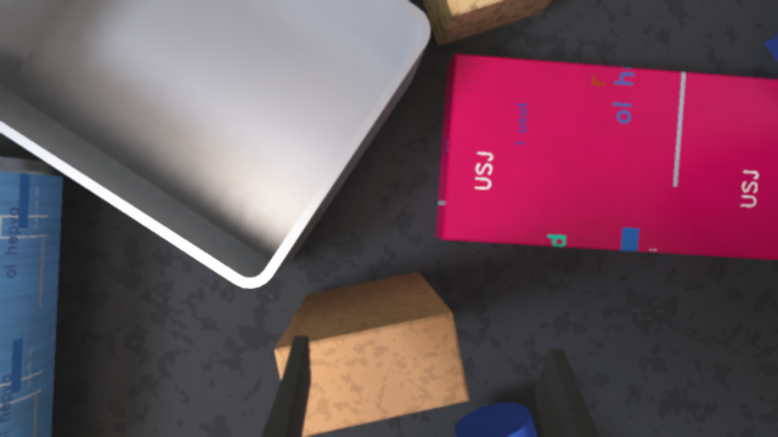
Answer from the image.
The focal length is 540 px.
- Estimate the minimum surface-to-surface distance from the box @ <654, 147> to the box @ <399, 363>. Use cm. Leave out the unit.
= 1.7
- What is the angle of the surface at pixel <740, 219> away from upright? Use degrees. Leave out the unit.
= 90
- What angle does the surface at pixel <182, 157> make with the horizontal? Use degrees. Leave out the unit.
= 0
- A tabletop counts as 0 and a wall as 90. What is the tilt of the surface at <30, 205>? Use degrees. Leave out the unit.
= 75
